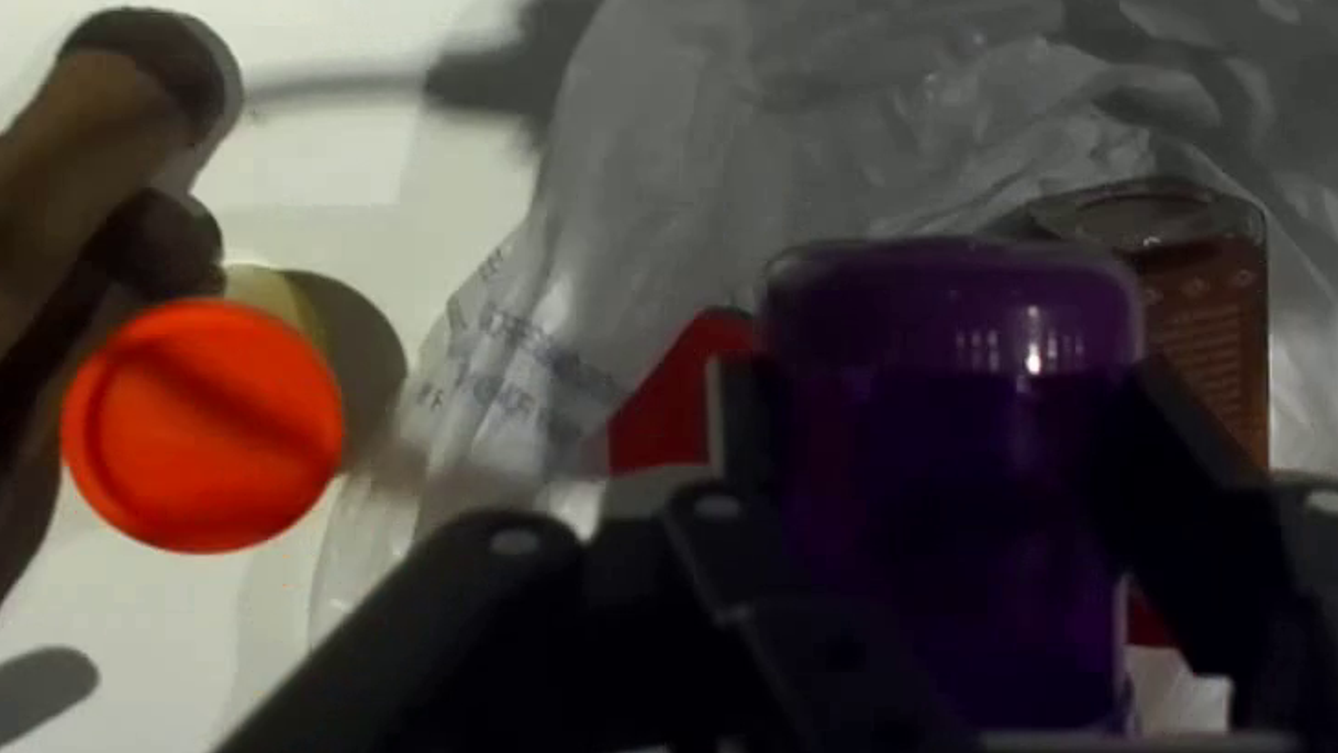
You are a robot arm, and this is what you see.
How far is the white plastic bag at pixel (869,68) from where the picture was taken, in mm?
About 287 millimeters from the camera.

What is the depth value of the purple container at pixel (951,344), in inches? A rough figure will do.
I'd estimate 6 inches.

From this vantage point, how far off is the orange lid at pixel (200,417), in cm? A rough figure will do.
It's about 26 centimeters away.

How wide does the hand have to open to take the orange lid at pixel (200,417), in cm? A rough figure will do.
About 5 centimeters across.

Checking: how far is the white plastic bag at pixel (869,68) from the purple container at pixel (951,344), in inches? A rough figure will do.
About 6 inches apart.

